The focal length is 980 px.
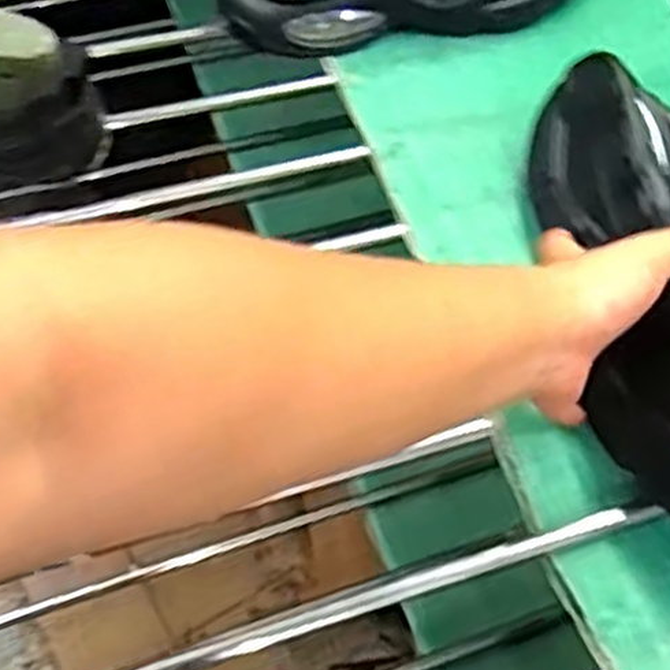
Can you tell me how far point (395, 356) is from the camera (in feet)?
1.16

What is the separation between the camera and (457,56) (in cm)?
70.6

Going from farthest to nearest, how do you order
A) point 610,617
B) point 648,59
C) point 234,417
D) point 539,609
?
point 539,609 → point 648,59 → point 610,617 → point 234,417

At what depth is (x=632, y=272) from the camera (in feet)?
1.45

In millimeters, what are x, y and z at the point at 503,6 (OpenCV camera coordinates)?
(126, -244, 704)

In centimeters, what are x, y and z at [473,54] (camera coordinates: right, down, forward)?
(10.3, -20.9, 70.7)

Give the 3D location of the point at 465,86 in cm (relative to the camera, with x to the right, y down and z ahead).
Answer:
(9.5, -18.0, 69.2)

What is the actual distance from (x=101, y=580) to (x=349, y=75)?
446 mm

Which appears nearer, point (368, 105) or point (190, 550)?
point (368, 105)

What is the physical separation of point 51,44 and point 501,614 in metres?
0.56

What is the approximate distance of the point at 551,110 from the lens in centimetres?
61.9

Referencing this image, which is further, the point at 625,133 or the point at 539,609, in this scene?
the point at 539,609

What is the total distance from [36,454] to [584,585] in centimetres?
33.9

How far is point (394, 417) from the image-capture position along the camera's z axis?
36.3 centimetres

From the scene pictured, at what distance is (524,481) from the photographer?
0.54 m

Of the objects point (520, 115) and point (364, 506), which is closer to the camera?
point (520, 115)

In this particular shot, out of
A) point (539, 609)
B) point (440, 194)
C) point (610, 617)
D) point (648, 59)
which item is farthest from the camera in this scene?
point (539, 609)

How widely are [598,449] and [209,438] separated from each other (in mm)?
310

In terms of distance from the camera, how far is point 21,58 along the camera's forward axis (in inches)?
21.47

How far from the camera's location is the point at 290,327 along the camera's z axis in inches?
12.69

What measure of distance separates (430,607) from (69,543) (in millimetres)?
563

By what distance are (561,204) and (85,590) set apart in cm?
49.2

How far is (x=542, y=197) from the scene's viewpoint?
24.08 inches
